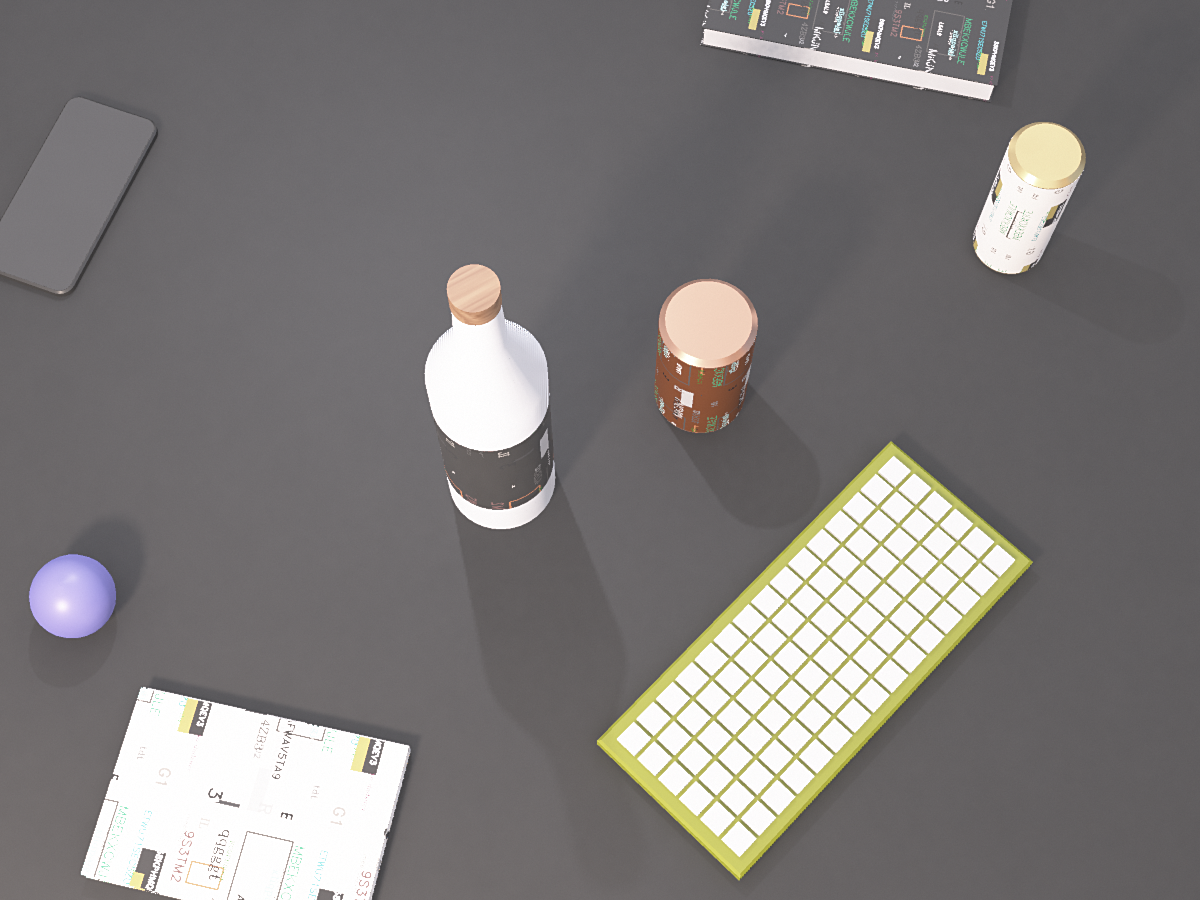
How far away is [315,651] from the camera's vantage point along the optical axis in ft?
4.039

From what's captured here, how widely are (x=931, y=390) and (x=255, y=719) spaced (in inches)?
21.00

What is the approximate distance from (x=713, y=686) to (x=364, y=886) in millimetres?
264

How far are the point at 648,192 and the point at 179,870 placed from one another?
59.8 centimetres

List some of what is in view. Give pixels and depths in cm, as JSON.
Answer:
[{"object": "phone", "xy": [72, 194], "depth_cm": 135.4}]

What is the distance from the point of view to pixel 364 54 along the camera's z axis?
1410mm

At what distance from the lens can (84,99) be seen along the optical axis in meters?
1.385

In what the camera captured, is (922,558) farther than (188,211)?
No

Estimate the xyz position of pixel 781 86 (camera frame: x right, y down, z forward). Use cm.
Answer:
(14.2, -28.4, 139.8)

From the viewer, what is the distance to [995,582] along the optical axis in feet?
4.047

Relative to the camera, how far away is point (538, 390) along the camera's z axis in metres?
1.094

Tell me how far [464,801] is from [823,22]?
657mm

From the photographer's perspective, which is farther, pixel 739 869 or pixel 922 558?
pixel 922 558

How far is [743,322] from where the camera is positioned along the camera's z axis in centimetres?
118.8

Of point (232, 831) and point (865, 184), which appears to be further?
point (865, 184)

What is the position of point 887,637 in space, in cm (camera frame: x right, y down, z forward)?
(19.6, 12.8, 121.6)

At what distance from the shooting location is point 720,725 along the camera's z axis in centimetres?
119.7

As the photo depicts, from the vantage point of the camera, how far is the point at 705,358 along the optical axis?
1178 millimetres
